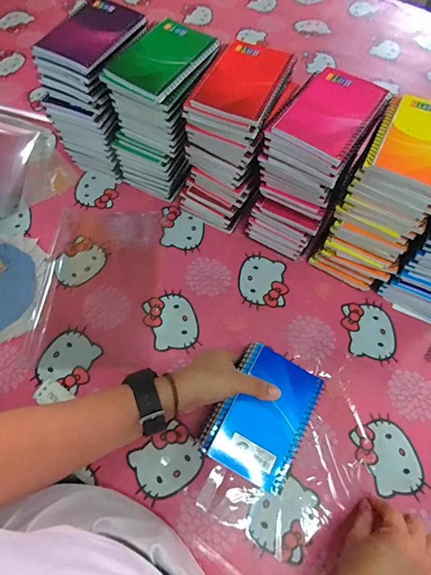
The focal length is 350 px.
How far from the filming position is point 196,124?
41.9 cm

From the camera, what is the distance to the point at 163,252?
541 millimetres

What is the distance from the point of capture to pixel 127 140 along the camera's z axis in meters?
0.510

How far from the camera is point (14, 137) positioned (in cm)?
58.7

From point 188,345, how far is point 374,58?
2.506 feet

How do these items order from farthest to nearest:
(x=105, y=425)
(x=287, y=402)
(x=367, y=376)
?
(x=367, y=376), (x=287, y=402), (x=105, y=425)

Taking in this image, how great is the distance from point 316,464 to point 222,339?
191mm

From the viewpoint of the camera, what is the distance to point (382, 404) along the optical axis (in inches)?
17.75

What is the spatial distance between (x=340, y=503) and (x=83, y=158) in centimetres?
60.4

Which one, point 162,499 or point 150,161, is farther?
point 150,161

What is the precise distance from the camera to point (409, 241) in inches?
16.43

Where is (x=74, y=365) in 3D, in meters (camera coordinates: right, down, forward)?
(-0.187, 0.103, 0.463)

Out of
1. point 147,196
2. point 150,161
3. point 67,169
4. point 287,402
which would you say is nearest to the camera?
point 287,402

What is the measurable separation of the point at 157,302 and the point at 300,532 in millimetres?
328

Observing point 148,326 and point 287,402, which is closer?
point 287,402

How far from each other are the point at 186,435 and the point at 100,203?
15.14 inches

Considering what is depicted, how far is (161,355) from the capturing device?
0.473 m

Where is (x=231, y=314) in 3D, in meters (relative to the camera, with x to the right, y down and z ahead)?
(0.023, 0.039, 0.501)

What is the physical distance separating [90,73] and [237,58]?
0.182 meters

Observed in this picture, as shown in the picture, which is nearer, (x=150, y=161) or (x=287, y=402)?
(x=287, y=402)

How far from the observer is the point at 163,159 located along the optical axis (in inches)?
19.75

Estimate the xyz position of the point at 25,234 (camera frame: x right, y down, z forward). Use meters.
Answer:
(-0.297, -0.083, 0.547)

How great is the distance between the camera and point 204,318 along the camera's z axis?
1.629 feet
